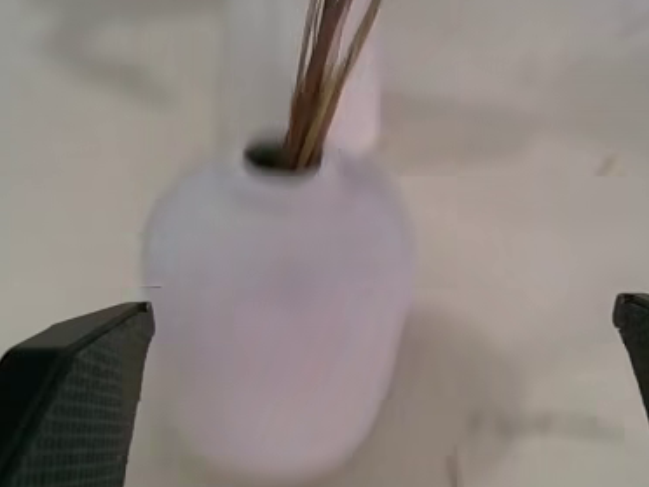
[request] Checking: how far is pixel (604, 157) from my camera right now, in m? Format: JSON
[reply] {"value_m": 0.344}
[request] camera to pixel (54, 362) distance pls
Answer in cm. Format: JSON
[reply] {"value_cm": 7.4}
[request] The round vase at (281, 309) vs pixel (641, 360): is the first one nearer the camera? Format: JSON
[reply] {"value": false}
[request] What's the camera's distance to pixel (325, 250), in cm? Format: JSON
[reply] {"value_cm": 15.7}
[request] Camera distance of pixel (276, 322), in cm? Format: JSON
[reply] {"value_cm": 15.9}
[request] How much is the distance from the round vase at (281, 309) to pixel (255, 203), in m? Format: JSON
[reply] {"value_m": 0.025}
